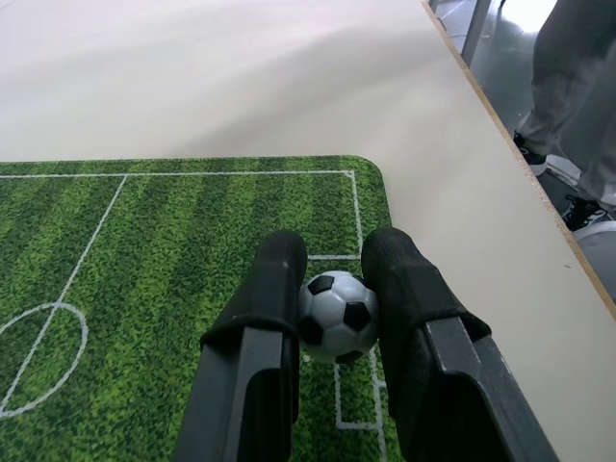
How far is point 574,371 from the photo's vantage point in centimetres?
10.2

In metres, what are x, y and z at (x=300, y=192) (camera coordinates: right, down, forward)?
(-0.003, -0.016, 0.157)

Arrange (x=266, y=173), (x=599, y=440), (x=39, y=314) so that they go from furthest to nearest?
(x=266, y=173), (x=39, y=314), (x=599, y=440)

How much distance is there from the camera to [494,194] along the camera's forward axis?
0.499ft

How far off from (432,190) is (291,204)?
57 millimetres

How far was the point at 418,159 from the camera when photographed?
0.167 metres

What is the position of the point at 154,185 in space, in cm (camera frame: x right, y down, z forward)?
(-6.8, -2.1, 16.6)

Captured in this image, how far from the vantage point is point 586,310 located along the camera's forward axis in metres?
0.117

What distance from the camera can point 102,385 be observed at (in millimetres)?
108

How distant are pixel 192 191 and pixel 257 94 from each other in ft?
0.288

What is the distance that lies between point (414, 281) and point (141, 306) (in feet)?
0.306

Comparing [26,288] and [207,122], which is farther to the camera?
[207,122]

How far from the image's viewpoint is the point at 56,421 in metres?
0.102

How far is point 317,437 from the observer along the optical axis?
97 millimetres

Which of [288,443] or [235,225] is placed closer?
[288,443]

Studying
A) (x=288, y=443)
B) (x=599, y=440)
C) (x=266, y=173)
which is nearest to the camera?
(x=288, y=443)

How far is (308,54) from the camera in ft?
0.840

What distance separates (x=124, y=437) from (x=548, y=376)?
114 mm

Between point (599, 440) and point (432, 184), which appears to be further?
point (432, 184)

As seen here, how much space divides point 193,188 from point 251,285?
0.342 feet

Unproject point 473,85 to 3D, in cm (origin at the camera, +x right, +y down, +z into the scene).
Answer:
(9.7, -8.7, 22.1)

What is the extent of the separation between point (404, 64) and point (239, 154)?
13.3 centimetres

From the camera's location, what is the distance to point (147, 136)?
0.641ft
